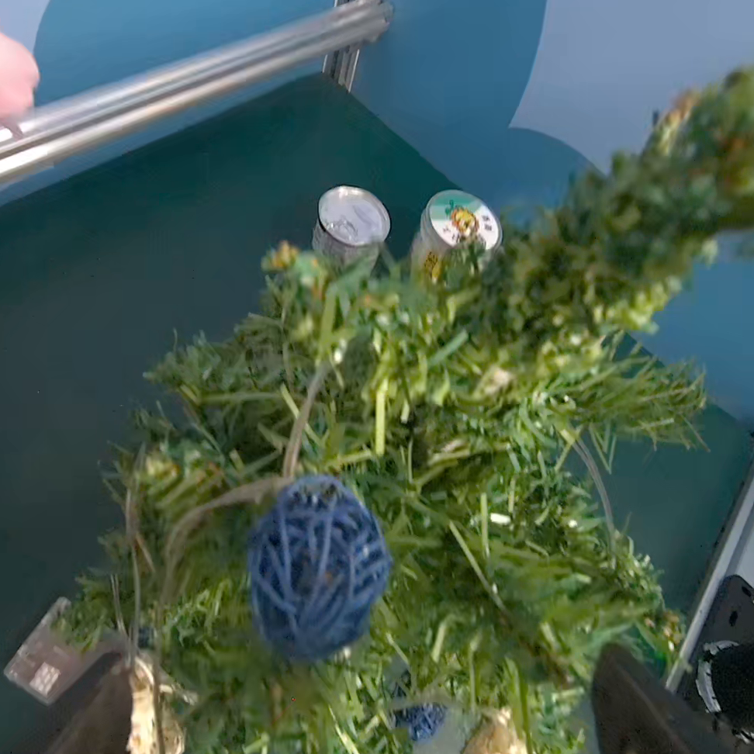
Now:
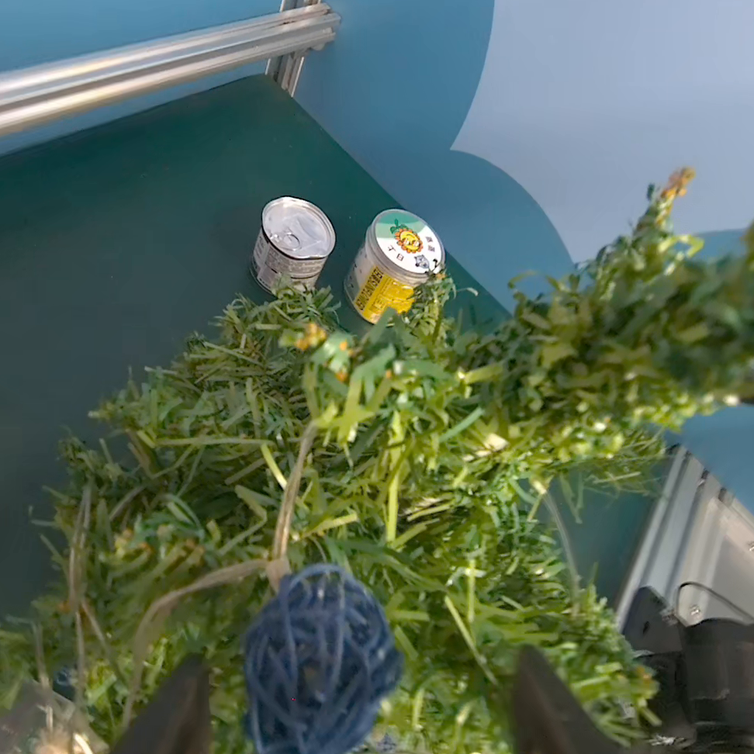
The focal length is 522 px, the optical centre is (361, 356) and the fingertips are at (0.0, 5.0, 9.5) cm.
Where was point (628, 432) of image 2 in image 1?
[602, 342]
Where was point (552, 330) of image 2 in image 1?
[530, 251]
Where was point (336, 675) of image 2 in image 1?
[323, 567]
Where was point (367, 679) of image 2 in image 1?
[351, 571]
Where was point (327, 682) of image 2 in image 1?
[316, 573]
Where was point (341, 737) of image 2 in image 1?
[328, 621]
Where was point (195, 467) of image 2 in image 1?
[236, 420]
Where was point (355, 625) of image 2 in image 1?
[345, 527]
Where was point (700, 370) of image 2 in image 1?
[640, 257]
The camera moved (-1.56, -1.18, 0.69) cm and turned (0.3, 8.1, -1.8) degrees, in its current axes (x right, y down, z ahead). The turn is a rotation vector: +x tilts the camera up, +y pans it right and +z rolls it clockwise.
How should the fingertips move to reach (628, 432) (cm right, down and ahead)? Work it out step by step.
In image 1: (602, 342)
Lens distortion: small
With the camera's turn undone = (602, 342) rotated by (-0.3, -8.1, 1.8) degrees = (518, 351)
Disparity in x = 518 − 628 = -110 px
Pixels from centre = 518 − 361 = 157 px
Depth = (focal length × move right − pixels from centre × move ahead) ÷ disparity = (522 × (-1.56) − 157 × 0.69) ÷ (-110) = (-814.32 − 108.33) ÷ (-110) = -922.65 ÷ (-110) = 8.4 cm
Right of the camera = (x − centre x) × depth ÷ focal length = (628 − 361) × 8.4 ÷ 522 = 4.3 cm
Down from the camera = (y − centre y) × depth ÷ focal length = (432 − 356) × 8.4 ÷ 522 = 1.2 cm
From the fingertips = (right, down, depth) − fingertips = (4.3, 1.2, 8.4) − (0.0, 5.0, 9.5) = (4.3, -3.8, -1.1) cm
Would the fingertips close on that exact spot? no
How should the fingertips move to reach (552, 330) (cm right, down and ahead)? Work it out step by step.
In image 1: (530, 251)
Lens distortion: small
With the camera's turn undone = (530, 251) rotated by (-0.3, -8.1, 1.8) degrees = (454, 261)
Disparity in x = 454 − 552 = -98 px
Pixels from centre = 454 − 361 = 93 px
Depth = (focal length × move right − pixels from centre × move ahead) ÷ disparity = (522 × (-1.56) − 93 × 0.69) ÷ (-98) = (-814.32 − 64.17) ÷ (-98) = -878.49 ÷ (-98) = 9.0 cm
Right of the camera = (x − centre x) × depth ÷ focal length = (552 − 361) × 9.0 ÷ 522 = 3.3 cm
Down from the camera = (y − centre y) × depth ÷ focal length = (330 − 356) × 9.0 ÷ 522 = -0.4 cm
From the fingertips = (right, down, depth) − fingertips = (3.3, -0.4, 9.0) − (0.0, 5.0, 9.5) = (3.3, -5.4, -0.5) cm
Would the fingertips close on that exact spot? no
